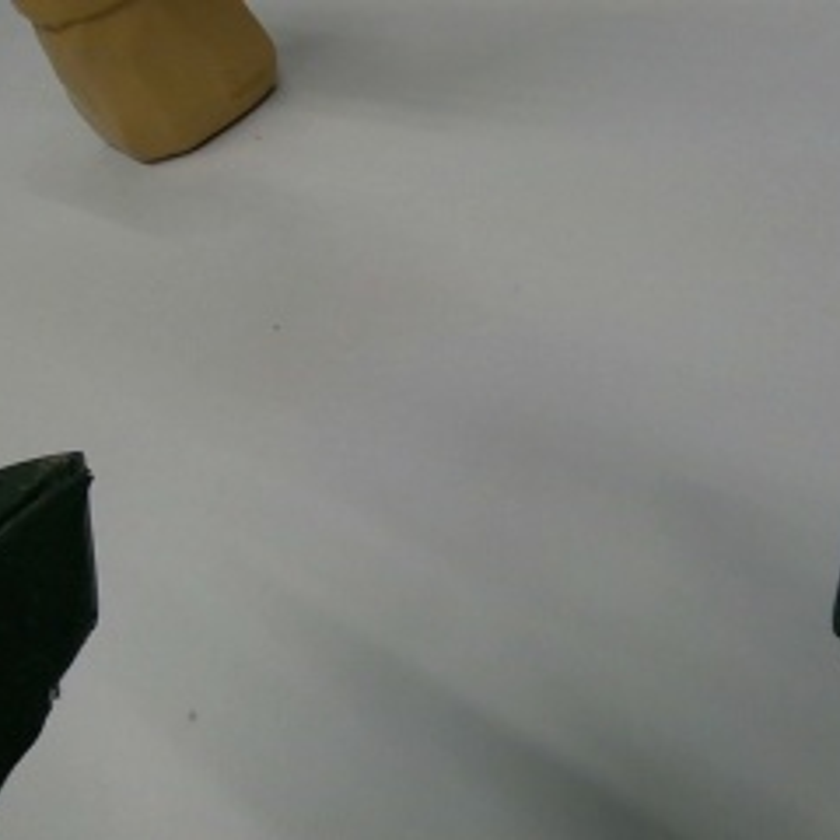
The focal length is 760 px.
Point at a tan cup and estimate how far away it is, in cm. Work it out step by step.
Pixel: (162, 61)
Edge pixels: (61, 80), (274, 80)
Apparent size = 274 − 61 = 213 px
Actual size ≈ 8.1 cm
Depth = focal length × actual size ÷ apparent size = 760 × 8.1 ÷ 213 = 28.9 cm
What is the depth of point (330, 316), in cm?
22.0
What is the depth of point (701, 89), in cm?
24.1
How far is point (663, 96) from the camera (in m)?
0.244
